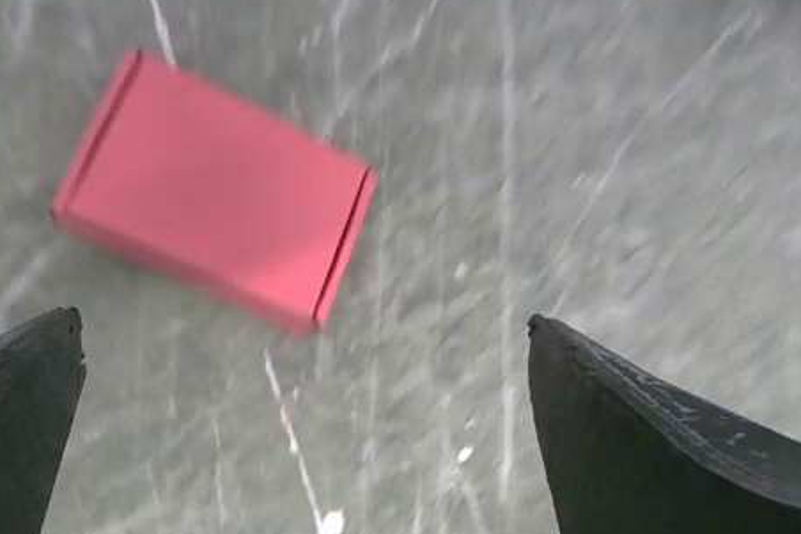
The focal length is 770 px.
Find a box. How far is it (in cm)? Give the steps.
Pixel: (208, 190)
Edges: (86, 133), (350, 254)
Size in pixels = sqrt((350 - 86)**2 + (254 - 133)**2) = 290 px
Real size ~ 13.0 cm
Distance = focal length * real size / size in pixels = 770 * 13.0 / 290 = 34.5 cm
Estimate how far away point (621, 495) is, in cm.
10.2
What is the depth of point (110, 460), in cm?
33.4
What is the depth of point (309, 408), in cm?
36.9
